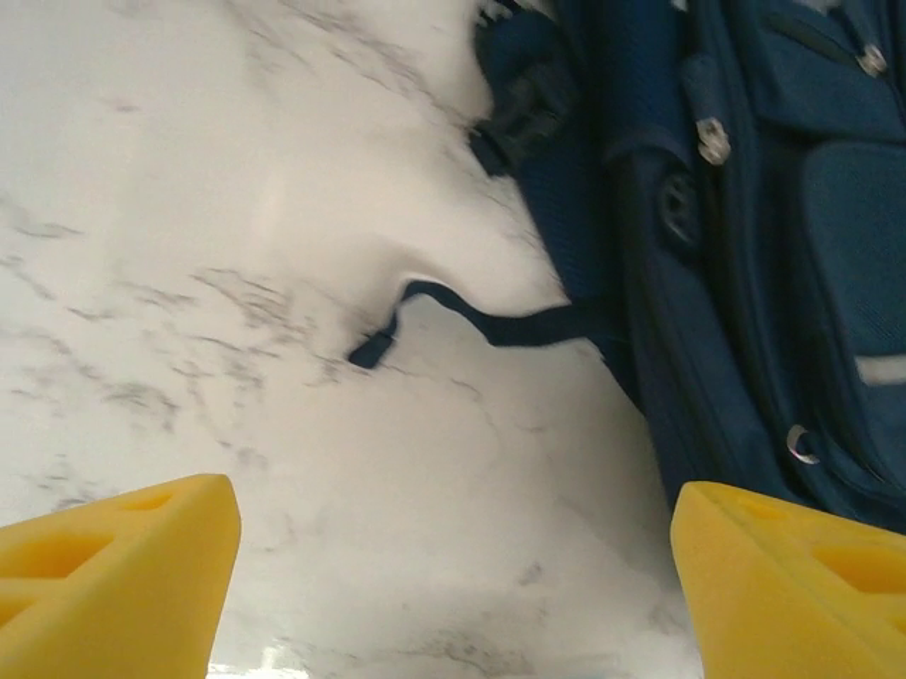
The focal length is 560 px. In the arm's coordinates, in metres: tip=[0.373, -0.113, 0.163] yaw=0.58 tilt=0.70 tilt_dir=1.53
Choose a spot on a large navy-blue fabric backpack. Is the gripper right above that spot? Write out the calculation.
Large navy-blue fabric backpack: at (750, 212)
Going straight down, the gripper lands at: (299, 454)
Offset right in the picture ≈ 0.163 m
Offset up in the picture ≈ 0.098 m
Picture right, in the arm's axes = (cos(yaw), sin(yaw)) = (cos(0.58), sin(0.58)) = (0.836, 0.548)
Picture up, in the arm's axes = (-sin(yaw), cos(yaw)) = (-0.548, 0.836)
Move = offset right × picture right + offset up × picture up = 0.163 × (0.836, 0.548) + 0.098 × (-0.548, 0.836) = (0.083, 0.171) m
Target = tip + move = (0.373, -0.113) + (0.083, 0.171) = (0.456, 0.058) m
Length of the move = √(0.083² + 0.171²) = 0.190 m
Lined up (within 0.02 m)? 0.190 ≥ 0.02, so no
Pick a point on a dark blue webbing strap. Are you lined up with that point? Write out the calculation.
Dark blue webbing strap: at (482, 320)
Going straight down, the gripper lands at: (299, 454)
Offset right in the picture ≈ 0.080 m
Offset up in the picture ≈ 0.058 m
Picture right, in the arm's axes = (cos(yaw), sin(yaw)) = (cos(0.58), sin(0.58)) = (0.836, 0.548)
Picture up, in the arm's axes = (-sin(yaw), cos(yaw)) = (-0.548, 0.836)
Move = offset right × picture right + offset up × picture up = 0.080 × (0.836, 0.548) + 0.058 × (-0.548, 0.836) = (0.035, 0.092) m
Target = tip + move = (0.373, -0.113) + (0.035, 0.092) = (0.408, -0.021) m
Length of the move = √(0.035² + 0.092²) = 0.098 m
Lined up (within 0.02 m)? 0.098 ≥ 0.02, so no
